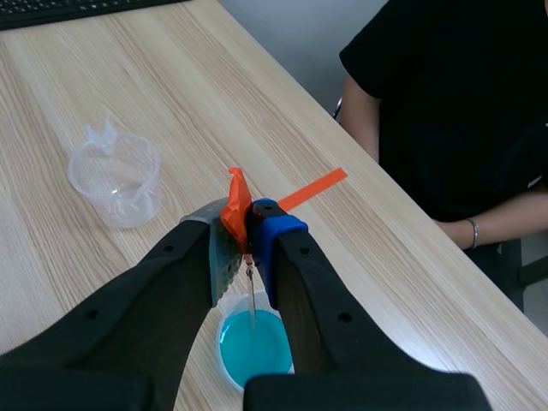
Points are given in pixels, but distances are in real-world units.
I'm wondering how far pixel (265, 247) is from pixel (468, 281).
47.2cm
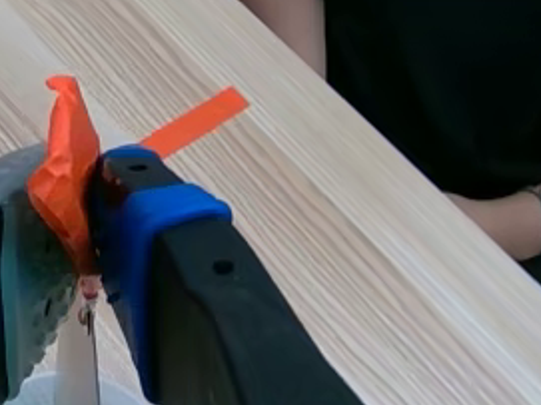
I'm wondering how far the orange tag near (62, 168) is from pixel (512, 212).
63.9cm
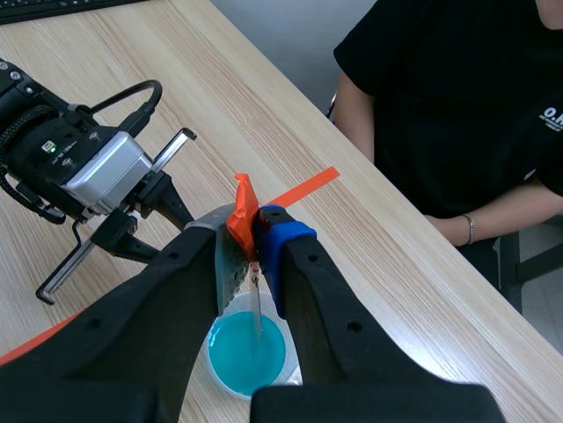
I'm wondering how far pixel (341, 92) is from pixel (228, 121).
29.1cm
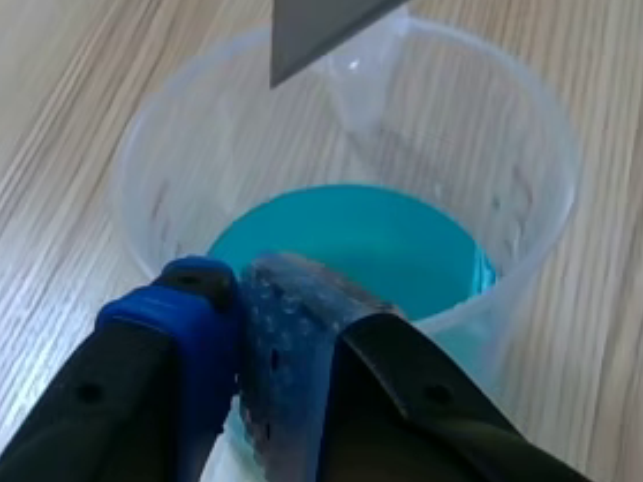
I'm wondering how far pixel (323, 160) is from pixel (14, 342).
10.8cm
